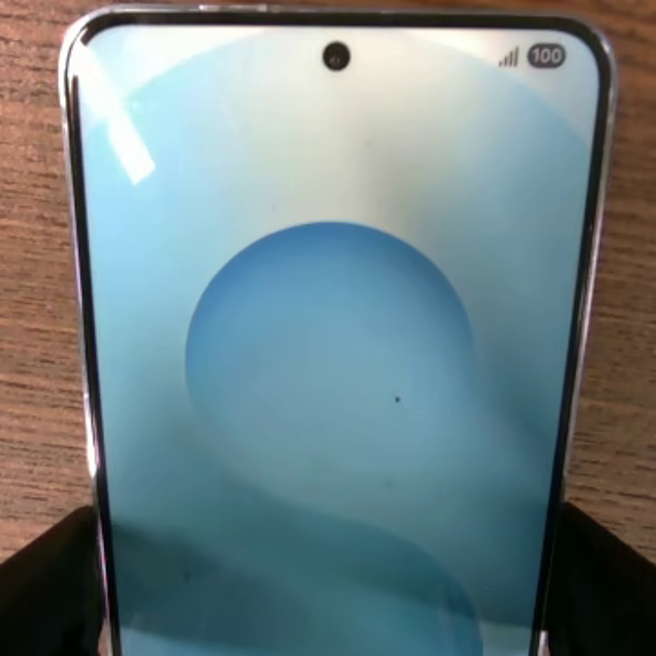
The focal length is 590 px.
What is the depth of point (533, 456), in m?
0.083
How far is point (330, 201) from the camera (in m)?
0.075
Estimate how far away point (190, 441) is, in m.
0.082
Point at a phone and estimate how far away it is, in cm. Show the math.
Pixel: (336, 163)
Endpoints: (82, 330), (584, 330)
Size in the image = 584 - 82 = 502 px
Actual size ≈ 6.8 cm
Distance = focal length × actual size / size in the image = 590 × 6.8 / 502 = 8.0 cm
